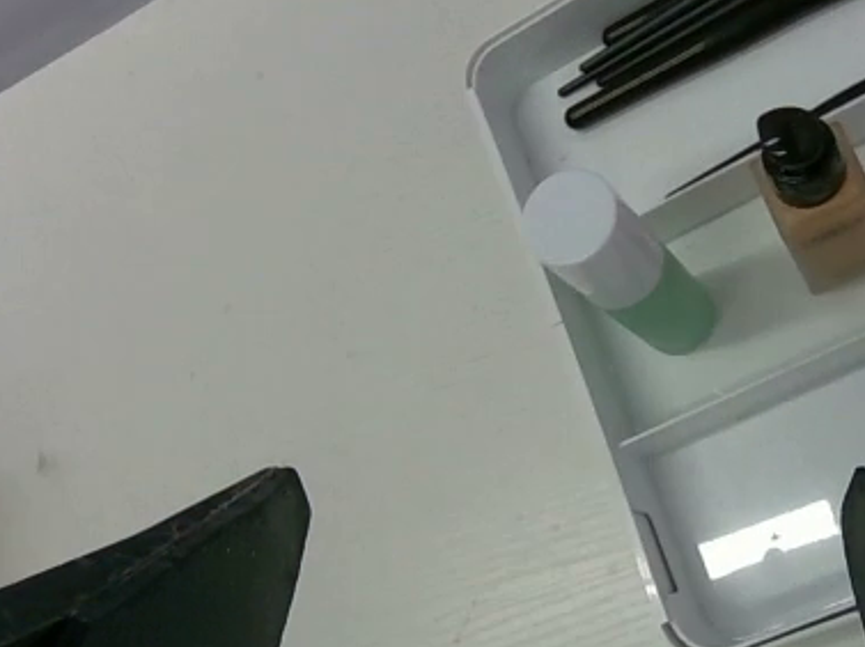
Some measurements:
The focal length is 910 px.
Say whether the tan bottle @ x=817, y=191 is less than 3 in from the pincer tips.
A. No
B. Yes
A
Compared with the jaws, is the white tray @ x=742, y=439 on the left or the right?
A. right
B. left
A
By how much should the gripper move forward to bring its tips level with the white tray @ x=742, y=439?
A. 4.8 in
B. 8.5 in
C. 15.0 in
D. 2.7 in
A
